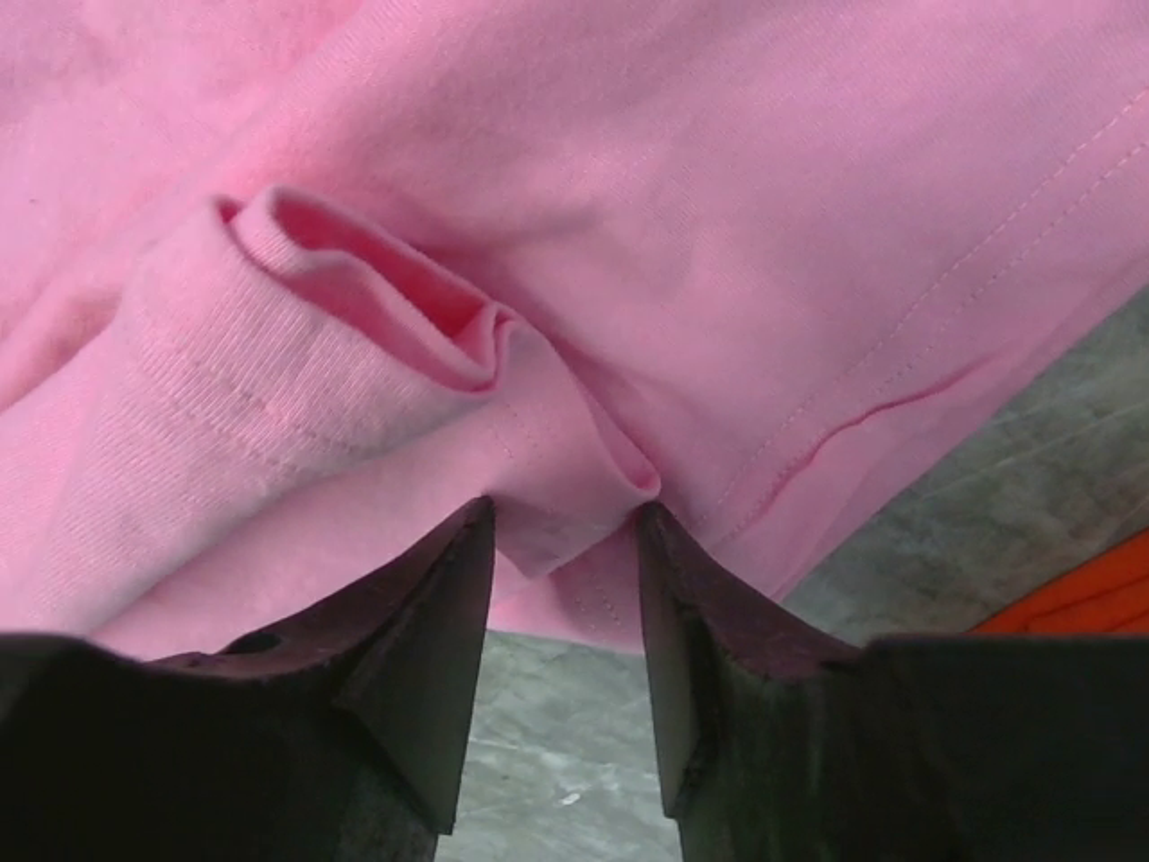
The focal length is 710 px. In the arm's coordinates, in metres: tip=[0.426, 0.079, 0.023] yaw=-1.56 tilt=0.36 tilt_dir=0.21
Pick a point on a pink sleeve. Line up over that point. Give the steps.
Pink sleeve: pixel (539, 485)
Where the gripper would land: (563, 512)
Error right in the picture ~ -0.006 m
Error up in the picture ~ 0.006 m
Picture right, in the arm's axes = (cos(yaw), sin(yaw)) = (cos(-1.56), sin(-1.56)) = (0.011, -1.000)
Picture up, in the arm's axes = (-sin(yaw), cos(yaw)) = (1.000, 0.011)
Move = error right * picture right + error up * picture up = -0.006 * (0.011, -1.000) + 0.006 * (1.000, 0.011) = (0.006, 0.006) m
New position = tip + move = (0.426, 0.079) + (0.006, 0.006) = (0.432, 0.085) m
Distance to move = sqrt(0.006**2 + 0.006**2) = 0.008 m
Lined up already (within 0.02 m)? 0.008 < 0.02, so yes
